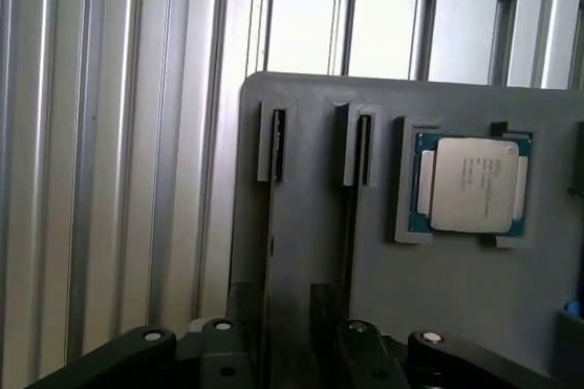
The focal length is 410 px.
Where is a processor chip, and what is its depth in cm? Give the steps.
Position in the image: (475, 173)
Edge pixels: (470, 231), (478, 138)
Size in the image = √((478 - 470)² + (231 - 138)²) = 93 px
True size ≈ 4.2 cm
Distance = focal length · true size / size in the image = 410 · 4.2 / 93 = 18.5 cm
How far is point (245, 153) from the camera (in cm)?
19.9
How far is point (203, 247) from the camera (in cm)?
20.6
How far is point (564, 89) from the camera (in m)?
0.195
